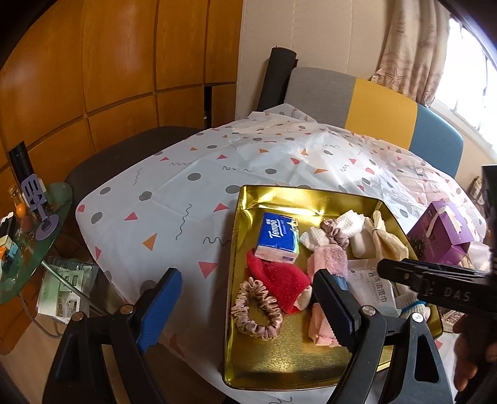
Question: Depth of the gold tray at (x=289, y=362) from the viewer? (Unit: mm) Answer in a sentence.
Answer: The gold tray at (x=289, y=362) appears at a camera distance of 155 mm.

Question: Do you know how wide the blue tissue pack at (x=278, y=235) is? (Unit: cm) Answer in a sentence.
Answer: The physical width of the blue tissue pack at (x=278, y=235) comes out to 5 cm.

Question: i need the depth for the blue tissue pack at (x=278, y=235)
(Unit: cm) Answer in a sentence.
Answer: The camera is separated from the blue tissue pack at (x=278, y=235) by 24 cm.

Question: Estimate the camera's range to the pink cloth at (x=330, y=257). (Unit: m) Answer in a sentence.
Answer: The distance between the lens and the pink cloth at (x=330, y=257) is 0.21 m.

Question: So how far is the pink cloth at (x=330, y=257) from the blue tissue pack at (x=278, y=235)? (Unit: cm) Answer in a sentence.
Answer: From the pink cloth at (x=330, y=257) to the blue tissue pack at (x=278, y=235) it is 7 cm.

